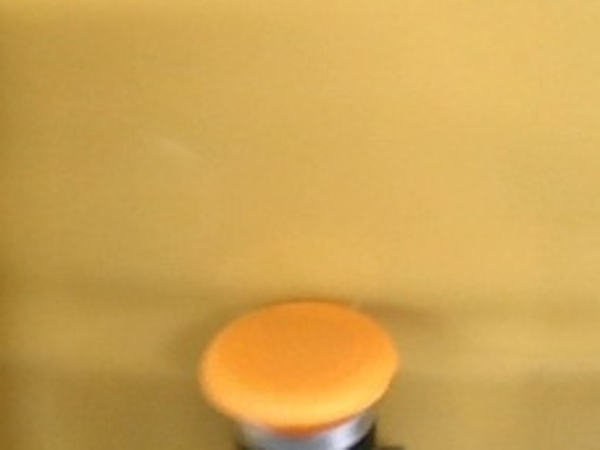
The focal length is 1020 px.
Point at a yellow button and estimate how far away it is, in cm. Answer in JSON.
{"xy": [298, 364], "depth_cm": 20.0}
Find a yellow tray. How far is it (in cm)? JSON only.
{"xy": [525, 61], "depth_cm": 19.7}
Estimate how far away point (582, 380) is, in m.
0.221
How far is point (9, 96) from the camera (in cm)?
20.8
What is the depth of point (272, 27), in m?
0.199
